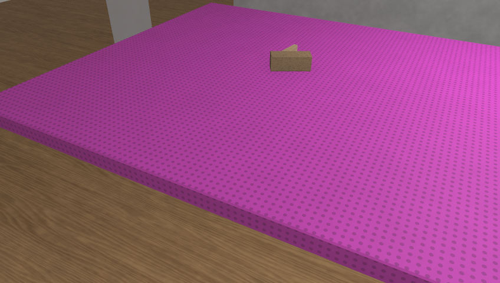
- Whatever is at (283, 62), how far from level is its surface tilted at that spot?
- 90 deg.
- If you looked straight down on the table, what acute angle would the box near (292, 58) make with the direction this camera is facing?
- 89 deg.
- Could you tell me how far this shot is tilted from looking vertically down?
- 56 deg.
